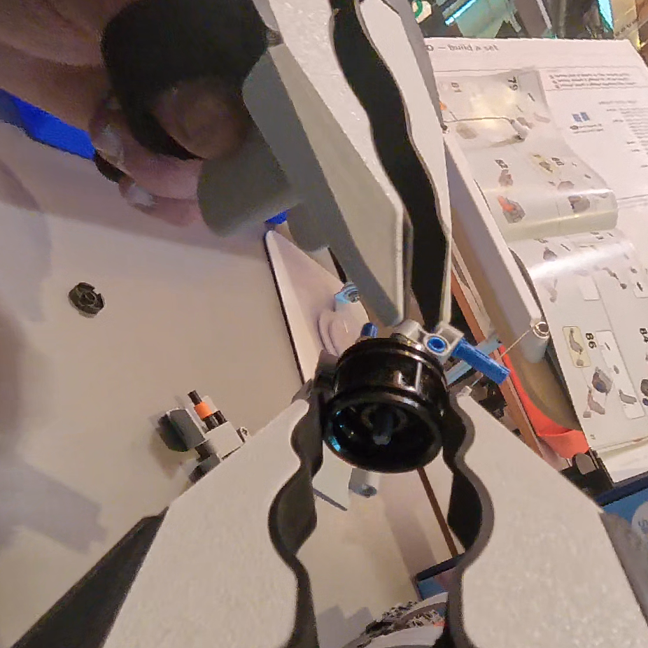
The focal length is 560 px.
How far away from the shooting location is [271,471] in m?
0.100

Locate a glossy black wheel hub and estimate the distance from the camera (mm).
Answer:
[382, 413], 135 mm

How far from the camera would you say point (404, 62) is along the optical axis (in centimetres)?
18.9

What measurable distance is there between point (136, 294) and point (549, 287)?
0.928 feet

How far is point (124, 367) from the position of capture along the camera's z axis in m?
0.309

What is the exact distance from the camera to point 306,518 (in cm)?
10.3

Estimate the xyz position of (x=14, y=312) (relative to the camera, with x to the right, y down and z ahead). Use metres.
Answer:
(-0.137, 0.001, 0.277)

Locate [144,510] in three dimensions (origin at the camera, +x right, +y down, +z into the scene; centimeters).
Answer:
(-8.4, 9.0, 26.1)

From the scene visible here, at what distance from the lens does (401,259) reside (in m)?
0.143

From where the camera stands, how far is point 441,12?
7.674ft

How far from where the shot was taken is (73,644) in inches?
2.62

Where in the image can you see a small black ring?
(86, 299)

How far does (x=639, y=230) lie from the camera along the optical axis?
19.55 inches
